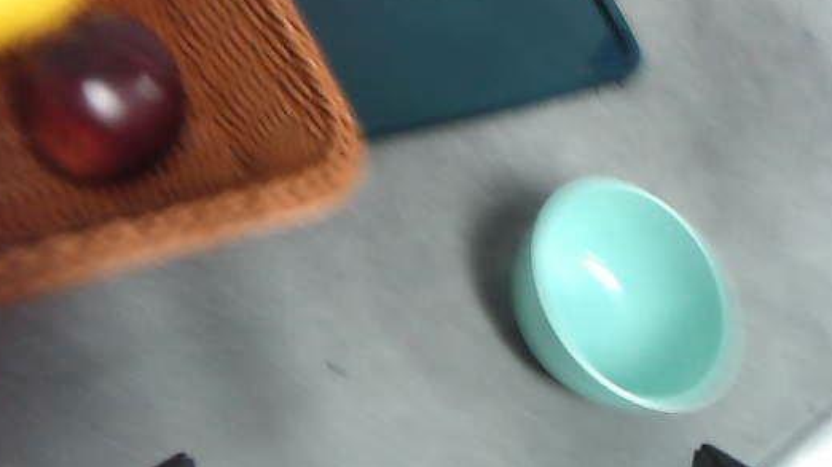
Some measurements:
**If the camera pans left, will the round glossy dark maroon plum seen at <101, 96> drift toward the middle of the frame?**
Yes.

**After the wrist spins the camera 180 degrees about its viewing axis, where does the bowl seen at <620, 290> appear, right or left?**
Left.

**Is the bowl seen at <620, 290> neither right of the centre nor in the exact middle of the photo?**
No.

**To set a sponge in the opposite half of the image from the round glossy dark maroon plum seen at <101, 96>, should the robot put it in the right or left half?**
Right.

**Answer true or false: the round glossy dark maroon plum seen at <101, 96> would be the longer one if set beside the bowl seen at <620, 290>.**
False.

